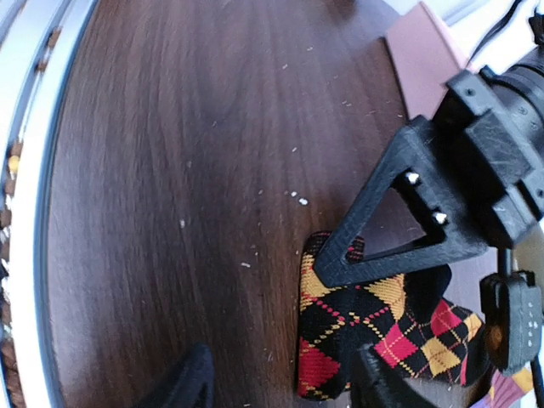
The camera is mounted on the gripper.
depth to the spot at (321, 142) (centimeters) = 18
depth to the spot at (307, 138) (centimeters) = 18
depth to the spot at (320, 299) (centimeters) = 13
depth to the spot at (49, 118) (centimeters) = 9
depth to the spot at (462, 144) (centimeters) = 9
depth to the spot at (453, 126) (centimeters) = 10
